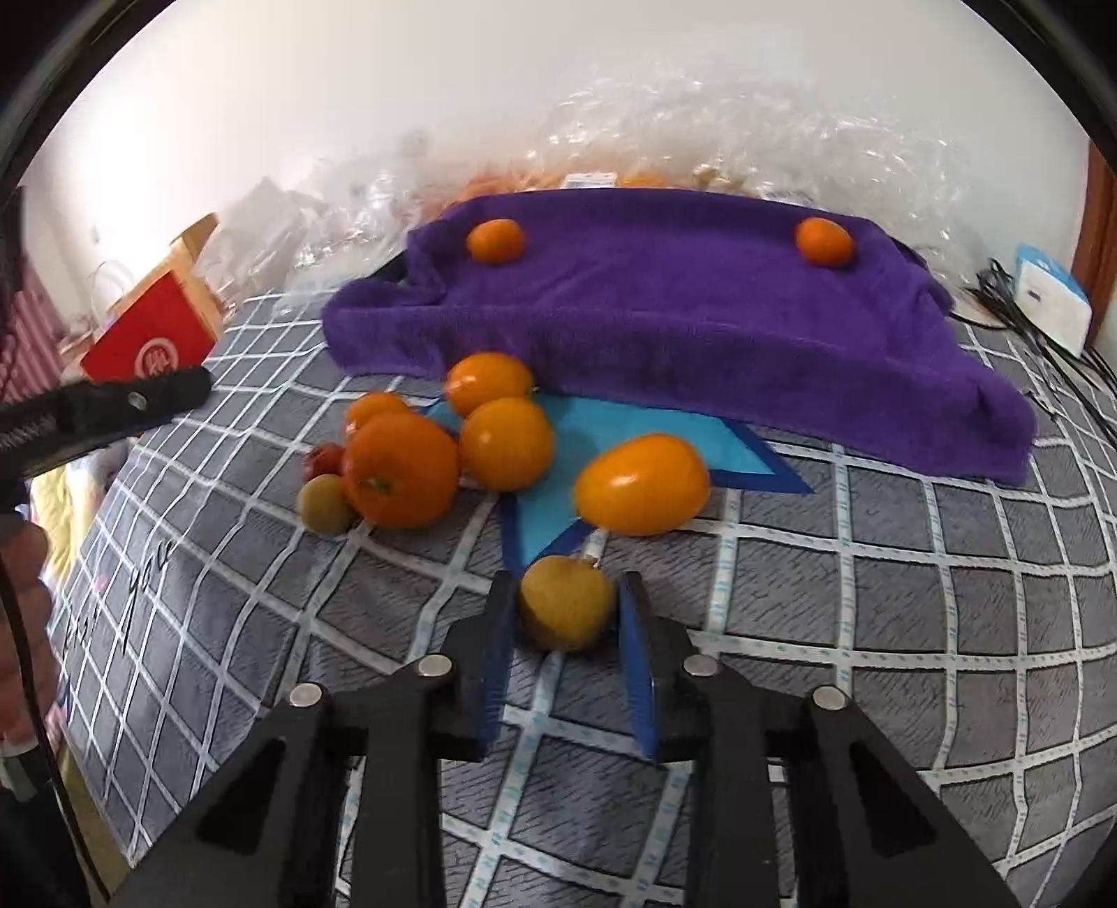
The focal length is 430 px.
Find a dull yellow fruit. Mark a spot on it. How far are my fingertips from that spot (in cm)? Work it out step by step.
Where the fingertips would meet: at (570, 594), depth ≈ 12.9 cm
Dull yellow fruit: at (567, 600), depth ≈ 10.4 cm
Forward = object depth - fingertip depth = 10.4 - 12.9 = -2.5 cm
Right of the fingertips ≈ -0.1 cm
Down from the fingertips ≈ -0.5 cm
Distance = √(forward² + right² + down²) = √((-2.5)² + (-0.1)² + (-0.5)²) = 2.6 cm
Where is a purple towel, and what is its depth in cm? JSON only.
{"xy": [657, 297], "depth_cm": 21.8}
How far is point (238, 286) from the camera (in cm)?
39.4
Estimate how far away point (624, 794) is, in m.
0.09
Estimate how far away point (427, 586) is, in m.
0.13
